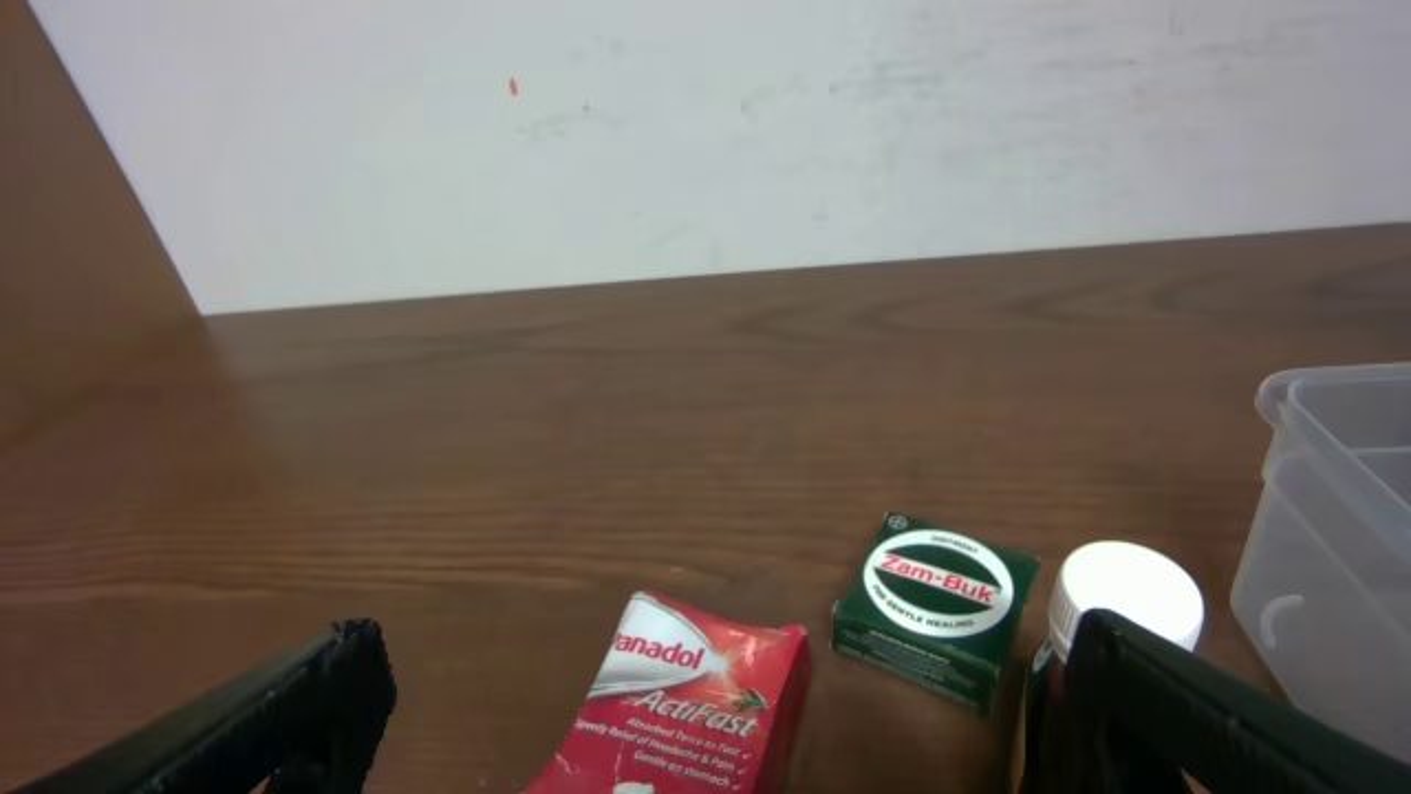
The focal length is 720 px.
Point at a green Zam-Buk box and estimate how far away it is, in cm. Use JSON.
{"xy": [929, 614], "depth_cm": 26.5}
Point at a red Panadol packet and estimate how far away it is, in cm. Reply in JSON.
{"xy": [688, 715], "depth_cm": 22.9}
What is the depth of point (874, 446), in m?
0.395
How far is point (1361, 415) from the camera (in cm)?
23.2
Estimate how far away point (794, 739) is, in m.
0.256
